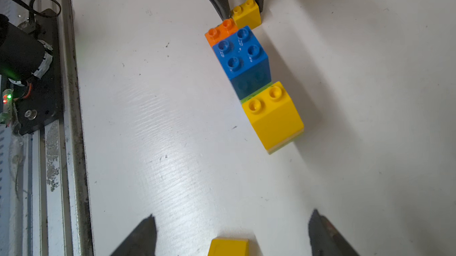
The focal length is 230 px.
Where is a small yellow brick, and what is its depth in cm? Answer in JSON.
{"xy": [245, 17], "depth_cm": 26.8}
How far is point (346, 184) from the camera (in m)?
0.205
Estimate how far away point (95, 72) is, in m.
0.316
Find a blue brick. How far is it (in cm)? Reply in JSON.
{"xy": [240, 53], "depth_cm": 16.9}
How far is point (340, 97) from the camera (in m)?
0.232
